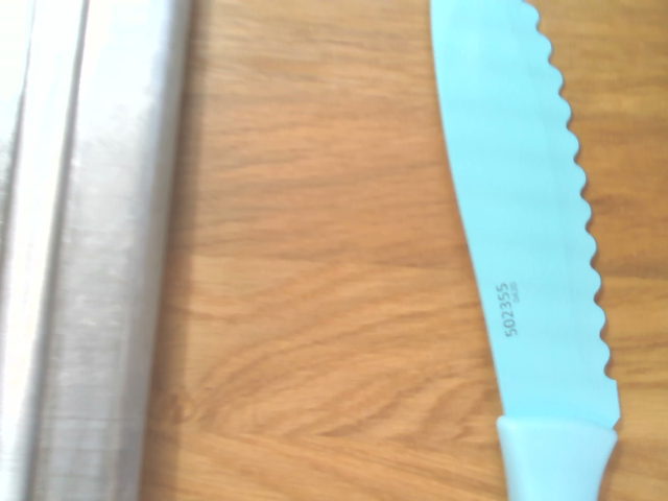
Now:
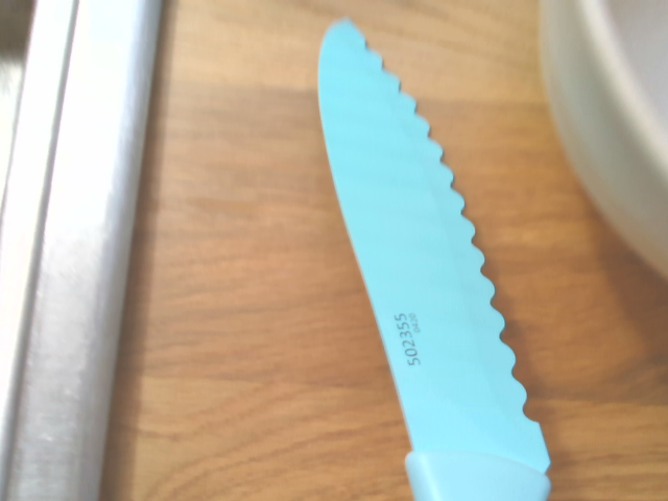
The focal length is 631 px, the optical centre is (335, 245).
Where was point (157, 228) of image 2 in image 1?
[205, 89]
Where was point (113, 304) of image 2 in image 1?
[162, 173]
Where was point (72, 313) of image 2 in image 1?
[117, 182]
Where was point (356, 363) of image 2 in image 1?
[430, 243]
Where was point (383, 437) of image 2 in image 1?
[459, 322]
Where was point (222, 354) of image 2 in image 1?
[283, 232]
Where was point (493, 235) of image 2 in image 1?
[589, 101]
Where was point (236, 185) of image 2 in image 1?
[294, 40]
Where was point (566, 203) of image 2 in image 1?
out of view
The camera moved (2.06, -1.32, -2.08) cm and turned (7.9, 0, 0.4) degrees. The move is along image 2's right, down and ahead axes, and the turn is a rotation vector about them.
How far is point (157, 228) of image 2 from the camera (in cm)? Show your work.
In image 1: (205, 89)
Lens distortion: small
Corrected for the turn = (205, 89) rotated by (-7.9, 0, -0.4) degrees = (207, 180)
Disparity in x = 207 - 157 = 50 px
Pixels from centre = 207 - 335 = -128 px
Depth = (focal length · move right - pixels from centre · move ahead) / disparity = (631 · 2.06 - (-128) · (-2.08)) / 50 = (1299.86 - 266.24) / 50 = 1033.62 / 50 = 20.7 cm
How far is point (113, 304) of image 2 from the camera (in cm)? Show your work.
In image 1: (162, 173)
Lens distortion: small
Corrected for the turn = (162, 173) rotated by (-7.9, 0, -0.4) degrees = (163, 262)
Disparity in x = 163 - 113 = 50 px
Pixels from centre = 163 - 335 = -172 px
Depth = (focal length · move right - pixels from centre · move ahead) / disparity = (631 · 2.06 - (-172) · (-2.08)) / 50 = (1299.86 - 357.76) / 50 = 942.1 / 50 = 18.8 cm
